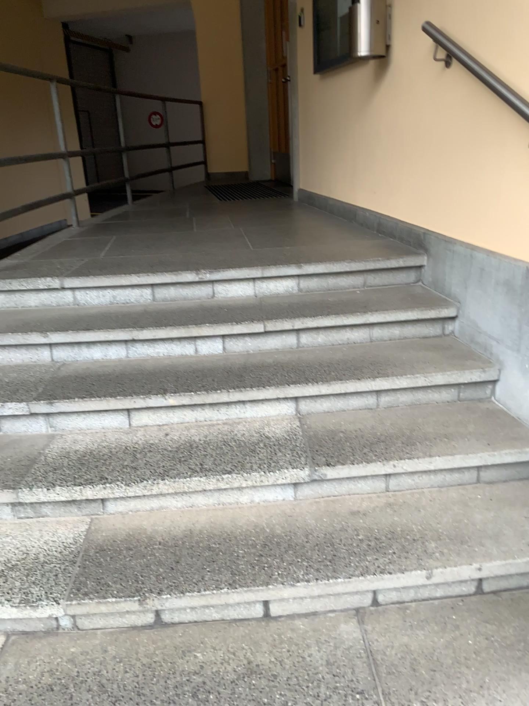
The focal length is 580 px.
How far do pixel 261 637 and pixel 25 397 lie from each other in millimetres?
1179

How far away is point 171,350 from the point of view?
7.78 feet

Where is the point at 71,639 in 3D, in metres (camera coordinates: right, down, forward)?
(-0.53, 0.81, 1.62)

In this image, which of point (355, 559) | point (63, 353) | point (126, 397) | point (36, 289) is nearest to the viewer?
point (355, 559)

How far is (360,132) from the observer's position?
3.39 metres

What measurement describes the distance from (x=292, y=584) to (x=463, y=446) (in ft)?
2.44

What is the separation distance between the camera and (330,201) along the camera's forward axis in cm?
413

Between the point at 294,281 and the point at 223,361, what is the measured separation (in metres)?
0.54

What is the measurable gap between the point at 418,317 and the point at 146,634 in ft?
4.95

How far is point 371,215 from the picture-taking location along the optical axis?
341cm

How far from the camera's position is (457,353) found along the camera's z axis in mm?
2262

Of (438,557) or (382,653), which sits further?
(438,557)

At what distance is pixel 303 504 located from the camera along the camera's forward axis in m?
1.87

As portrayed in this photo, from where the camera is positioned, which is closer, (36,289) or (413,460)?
(413,460)

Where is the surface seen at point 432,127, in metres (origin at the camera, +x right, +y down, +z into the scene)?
(0.73, -0.94, 2.51)

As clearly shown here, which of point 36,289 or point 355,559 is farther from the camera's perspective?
point 36,289

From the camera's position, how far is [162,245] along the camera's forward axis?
120 inches

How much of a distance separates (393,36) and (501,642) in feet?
8.44

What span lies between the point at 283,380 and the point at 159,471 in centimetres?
57

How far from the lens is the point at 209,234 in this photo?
10.6ft

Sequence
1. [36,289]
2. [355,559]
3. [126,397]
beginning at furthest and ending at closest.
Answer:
[36,289], [126,397], [355,559]

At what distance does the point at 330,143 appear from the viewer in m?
4.03

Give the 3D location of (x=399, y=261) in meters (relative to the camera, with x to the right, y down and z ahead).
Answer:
(0.62, -0.38, 2.68)
